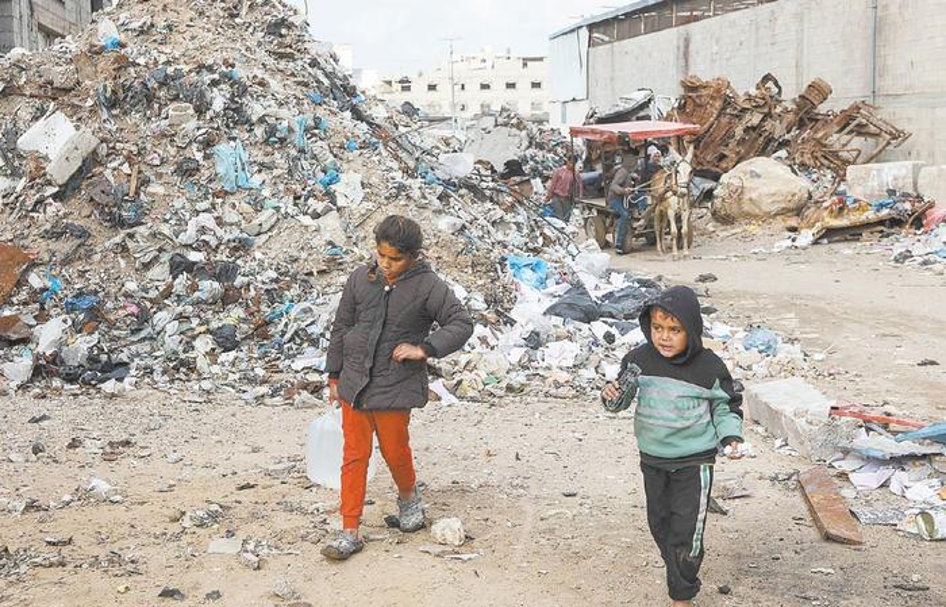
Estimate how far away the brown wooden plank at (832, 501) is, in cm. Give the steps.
Endpoints: (807, 469), (850, 545)
Real span ≈ 38.9 cm
Apparent span = √((850 - 807)² + (545 - 469)²) = 87 px
Focal length ≈ 1010 px
Depth = focal length · real span / apparent span = 1010 · 38.9 / 87 = 451.6 cm
